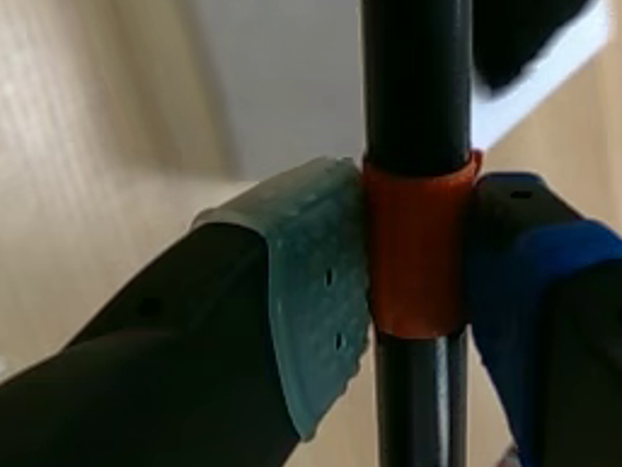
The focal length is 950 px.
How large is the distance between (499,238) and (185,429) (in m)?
0.04

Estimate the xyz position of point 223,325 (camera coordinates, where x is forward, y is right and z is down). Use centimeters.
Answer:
(9.1, -0.8, 0.8)

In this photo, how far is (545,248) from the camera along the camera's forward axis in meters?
0.10

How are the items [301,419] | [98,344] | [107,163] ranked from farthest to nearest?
[107,163]
[301,419]
[98,344]

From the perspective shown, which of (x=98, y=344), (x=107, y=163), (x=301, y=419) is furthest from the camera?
(x=107, y=163)

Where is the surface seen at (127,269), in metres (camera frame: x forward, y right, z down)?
(0.329, -0.058, 0.011)

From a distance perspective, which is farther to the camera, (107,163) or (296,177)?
(107,163)

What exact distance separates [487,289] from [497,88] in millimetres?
217

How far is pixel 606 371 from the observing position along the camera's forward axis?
0.258 ft

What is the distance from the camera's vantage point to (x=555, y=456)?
96 millimetres

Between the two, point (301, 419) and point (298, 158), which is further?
point (298, 158)

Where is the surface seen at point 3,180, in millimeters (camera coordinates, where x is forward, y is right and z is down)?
(292, -86, -16)

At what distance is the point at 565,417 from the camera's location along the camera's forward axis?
0.09 meters

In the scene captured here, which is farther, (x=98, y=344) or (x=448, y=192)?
(x=448, y=192)

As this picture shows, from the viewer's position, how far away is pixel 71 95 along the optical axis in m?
0.30

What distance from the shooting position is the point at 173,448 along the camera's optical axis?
0.271ft

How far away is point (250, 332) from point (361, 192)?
0.03 m

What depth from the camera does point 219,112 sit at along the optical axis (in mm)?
346

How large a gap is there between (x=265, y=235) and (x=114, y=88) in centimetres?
22.5

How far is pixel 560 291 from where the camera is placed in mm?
92

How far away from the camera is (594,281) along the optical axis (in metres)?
0.09
